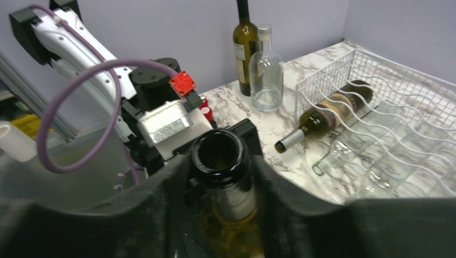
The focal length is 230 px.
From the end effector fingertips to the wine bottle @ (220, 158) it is 0.6 inches.
